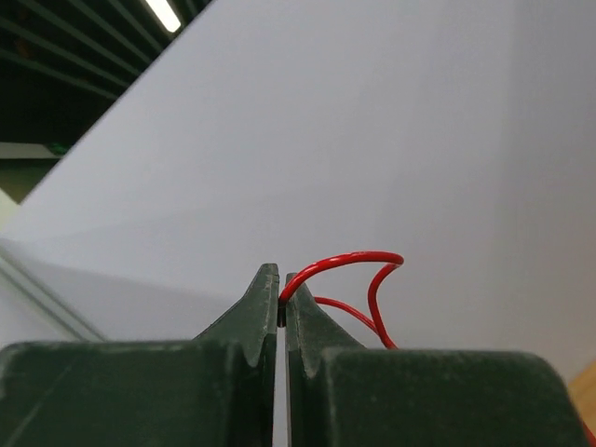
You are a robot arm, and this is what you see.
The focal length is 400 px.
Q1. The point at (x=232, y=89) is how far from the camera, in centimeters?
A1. 63.1 cm

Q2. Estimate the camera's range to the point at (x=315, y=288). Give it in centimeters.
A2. 69.8 cm

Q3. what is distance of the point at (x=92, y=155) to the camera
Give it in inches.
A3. 24.6 in

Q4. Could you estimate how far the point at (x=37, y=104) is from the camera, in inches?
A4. 97.3 in

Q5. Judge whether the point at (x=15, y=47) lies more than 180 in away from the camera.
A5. no

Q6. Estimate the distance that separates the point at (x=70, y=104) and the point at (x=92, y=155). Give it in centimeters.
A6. 256.7 cm

